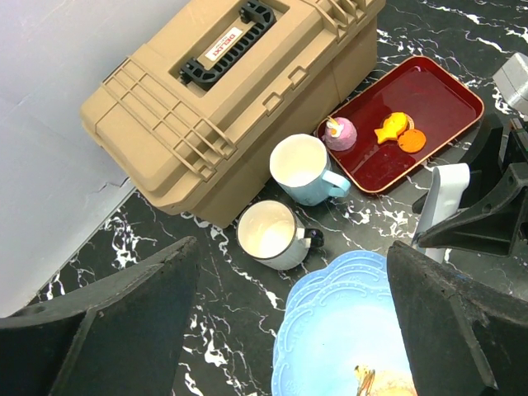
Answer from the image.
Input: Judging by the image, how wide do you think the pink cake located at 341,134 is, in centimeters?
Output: For the pink cake located at 341,134, the width is 5.4 centimeters.
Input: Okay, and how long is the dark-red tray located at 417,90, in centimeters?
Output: The maximum extent of the dark-red tray located at 417,90 is roughly 23.9 centimeters.
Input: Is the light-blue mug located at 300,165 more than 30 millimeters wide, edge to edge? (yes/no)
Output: yes
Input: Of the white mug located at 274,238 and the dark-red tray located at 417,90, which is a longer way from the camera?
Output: Between the white mug located at 274,238 and the dark-red tray located at 417,90, the more distant from the lens is the dark-red tray.
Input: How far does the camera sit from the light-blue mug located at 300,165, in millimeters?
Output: Along the camera's viewing axis, the light-blue mug located at 300,165 is 500 millimeters out.
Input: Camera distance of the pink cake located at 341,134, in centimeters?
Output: The distance from the camera to the pink cake located at 341,134 is 58.7 centimeters.
